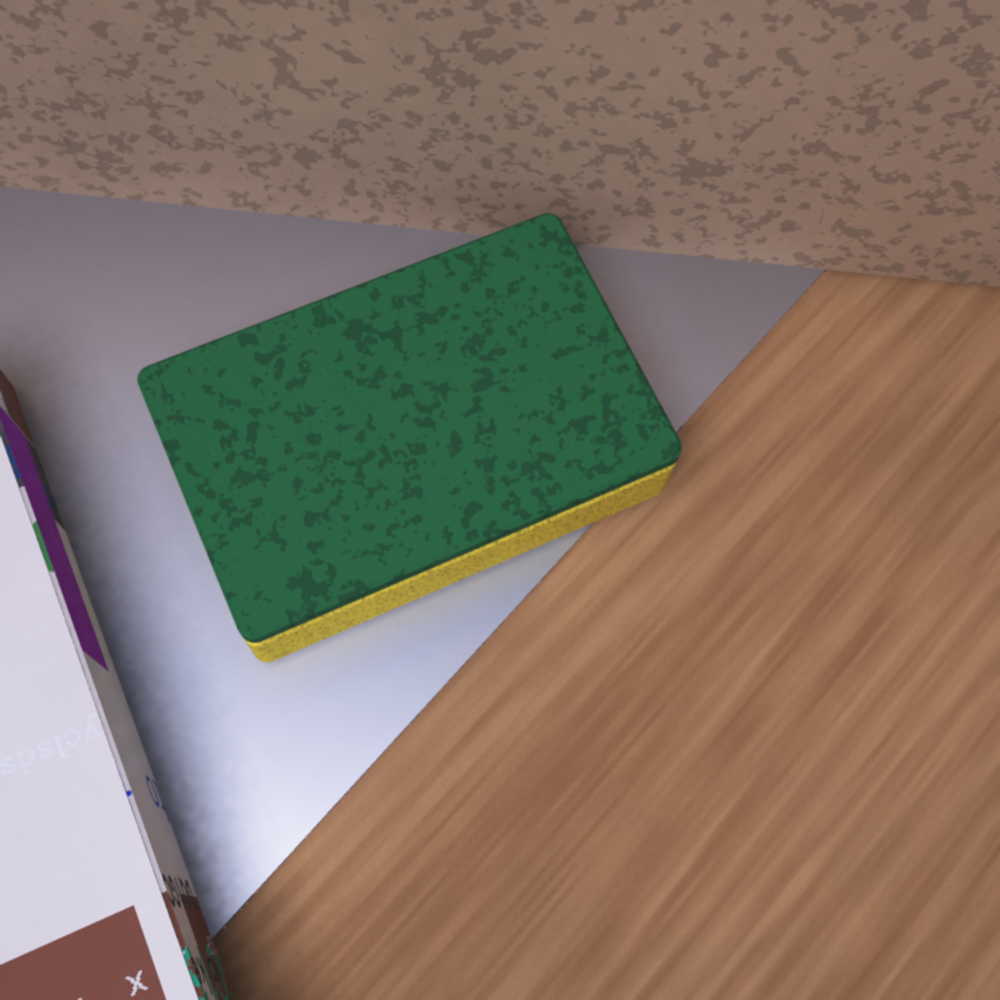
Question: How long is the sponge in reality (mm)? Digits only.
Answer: 107

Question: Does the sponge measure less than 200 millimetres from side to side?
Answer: yes

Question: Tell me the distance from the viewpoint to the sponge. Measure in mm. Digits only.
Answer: 289

